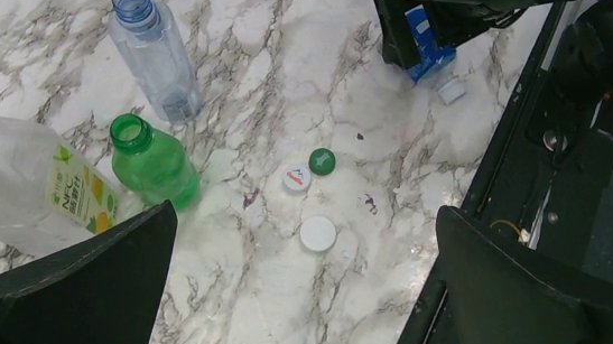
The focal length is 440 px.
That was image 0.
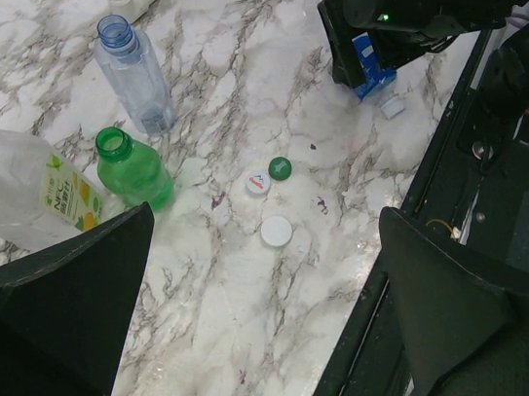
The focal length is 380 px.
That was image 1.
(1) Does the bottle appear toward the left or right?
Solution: Left
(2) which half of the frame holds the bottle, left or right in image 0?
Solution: Left
